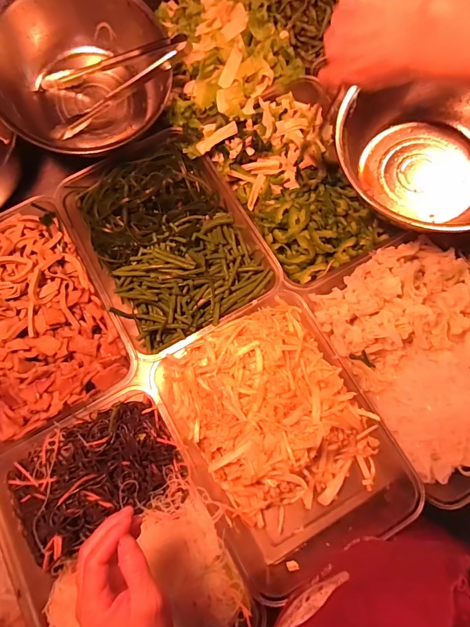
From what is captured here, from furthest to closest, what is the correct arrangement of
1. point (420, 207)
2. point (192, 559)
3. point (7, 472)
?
point (420, 207) > point (7, 472) > point (192, 559)

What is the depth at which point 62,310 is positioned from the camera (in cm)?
53.8

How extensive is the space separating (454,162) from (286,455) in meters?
0.52

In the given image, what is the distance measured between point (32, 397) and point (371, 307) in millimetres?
508

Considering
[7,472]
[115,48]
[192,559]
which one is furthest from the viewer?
[115,48]

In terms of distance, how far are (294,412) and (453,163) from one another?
468mm

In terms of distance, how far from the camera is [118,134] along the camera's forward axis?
2.083 ft

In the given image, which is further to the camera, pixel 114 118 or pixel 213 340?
pixel 114 118

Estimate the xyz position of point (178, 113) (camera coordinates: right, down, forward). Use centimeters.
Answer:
(-9.6, -33.8, 59.4)

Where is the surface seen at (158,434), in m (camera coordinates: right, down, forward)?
(-0.108, 0.171, 0.496)

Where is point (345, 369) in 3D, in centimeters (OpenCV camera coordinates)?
(15.9, 8.1, 50.7)

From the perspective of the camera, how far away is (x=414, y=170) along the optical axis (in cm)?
56.9

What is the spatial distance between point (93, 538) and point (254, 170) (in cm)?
57.4

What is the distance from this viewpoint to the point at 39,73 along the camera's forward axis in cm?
61.1

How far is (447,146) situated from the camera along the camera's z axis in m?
0.57

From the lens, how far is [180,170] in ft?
1.98

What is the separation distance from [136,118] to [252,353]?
0.49m

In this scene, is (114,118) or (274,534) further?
(114,118)

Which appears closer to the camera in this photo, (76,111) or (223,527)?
(223,527)

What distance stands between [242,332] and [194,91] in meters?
0.43

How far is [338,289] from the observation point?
54.8 cm

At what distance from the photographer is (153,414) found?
1.667 ft

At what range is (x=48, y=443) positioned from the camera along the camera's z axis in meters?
0.47
